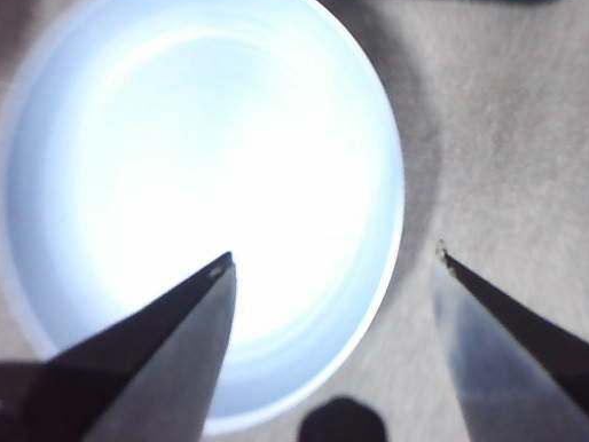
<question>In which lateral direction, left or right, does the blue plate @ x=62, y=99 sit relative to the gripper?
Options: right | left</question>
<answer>left</answer>
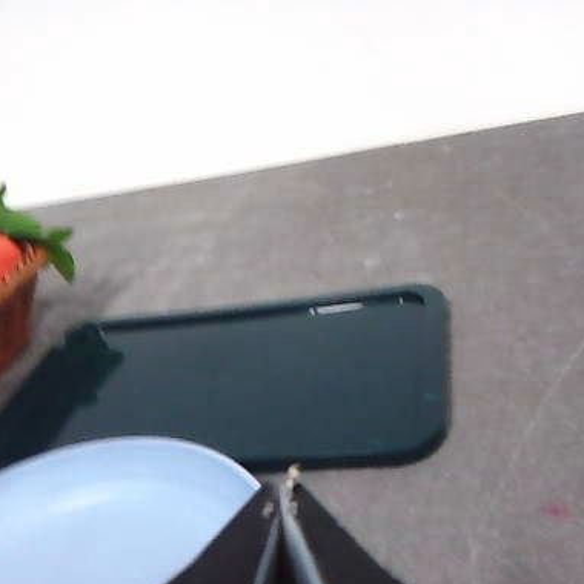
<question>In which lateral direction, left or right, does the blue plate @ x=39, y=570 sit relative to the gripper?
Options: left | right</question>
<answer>left</answer>
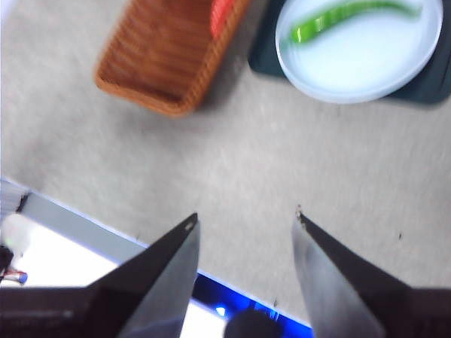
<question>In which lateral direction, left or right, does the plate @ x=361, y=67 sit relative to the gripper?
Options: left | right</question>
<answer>right</answer>
